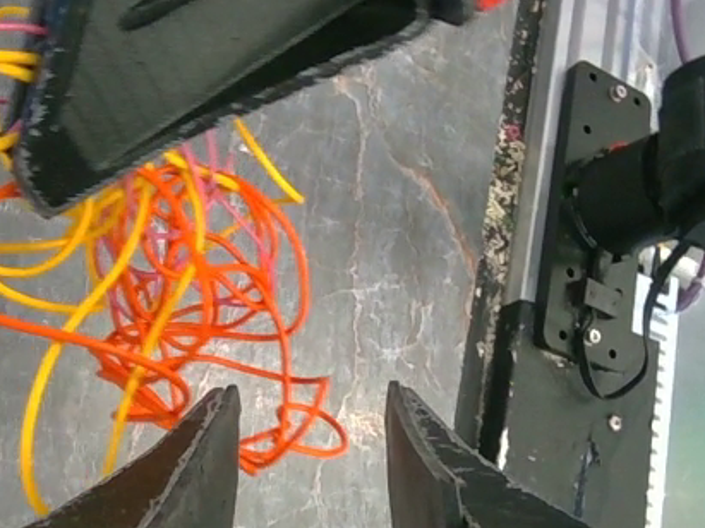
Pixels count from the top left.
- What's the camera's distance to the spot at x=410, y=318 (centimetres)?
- Maybe 40.8 centimetres.
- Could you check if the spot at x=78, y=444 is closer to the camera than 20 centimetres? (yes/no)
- no
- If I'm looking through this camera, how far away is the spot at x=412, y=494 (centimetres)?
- Roughly 10.6 centimetres.
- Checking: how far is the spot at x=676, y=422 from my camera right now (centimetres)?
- I'd say 48.2 centimetres.
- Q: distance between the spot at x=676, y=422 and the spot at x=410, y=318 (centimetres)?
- Just about 20.7 centimetres.
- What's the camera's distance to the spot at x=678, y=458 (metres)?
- Its depth is about 0.476 metres.
